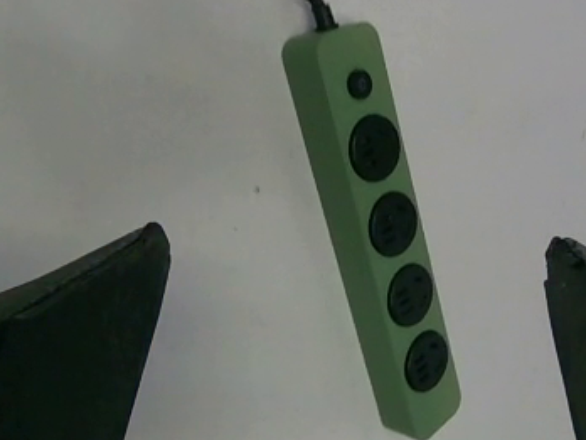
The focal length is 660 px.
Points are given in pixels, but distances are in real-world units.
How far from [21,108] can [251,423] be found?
0.193 metres

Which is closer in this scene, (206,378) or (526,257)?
(206,378)

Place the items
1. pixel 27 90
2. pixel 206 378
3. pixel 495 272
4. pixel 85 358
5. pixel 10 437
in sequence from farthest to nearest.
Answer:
1. pixel 495 272
2. pixel 206 378
3. pixel 27 90
4. pixel 85 358
5. pixel 10 437

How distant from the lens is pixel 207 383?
1.113ft

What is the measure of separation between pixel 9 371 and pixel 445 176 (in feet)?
1.206

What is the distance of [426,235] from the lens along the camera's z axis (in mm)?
427

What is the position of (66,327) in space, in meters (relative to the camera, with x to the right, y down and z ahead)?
(-0.035, 0.017, 0.110)

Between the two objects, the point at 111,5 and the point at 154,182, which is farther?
the point at 154,182

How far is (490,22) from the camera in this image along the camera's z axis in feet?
1.464

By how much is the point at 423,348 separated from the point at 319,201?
107 mm

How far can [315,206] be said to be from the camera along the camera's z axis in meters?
0.369

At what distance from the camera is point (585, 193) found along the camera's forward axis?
0.546 meters

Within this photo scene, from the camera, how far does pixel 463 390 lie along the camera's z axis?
46.5 centimetres

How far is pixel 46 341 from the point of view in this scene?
105 mm

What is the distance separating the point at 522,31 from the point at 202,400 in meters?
0.342

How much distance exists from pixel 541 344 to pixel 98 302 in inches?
18.63

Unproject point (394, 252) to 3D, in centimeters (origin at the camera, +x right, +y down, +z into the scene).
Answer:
(5.7, 1.8, 36.6)

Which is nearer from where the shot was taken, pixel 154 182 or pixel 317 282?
pixel 154 182

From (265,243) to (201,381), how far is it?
74 millimetres

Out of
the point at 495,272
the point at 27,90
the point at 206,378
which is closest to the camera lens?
the point at 27,90

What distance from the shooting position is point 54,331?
0.350 feet

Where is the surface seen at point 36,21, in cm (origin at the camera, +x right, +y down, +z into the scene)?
(-10.2, -8.0, 27.4)

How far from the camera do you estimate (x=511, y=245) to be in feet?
1.590
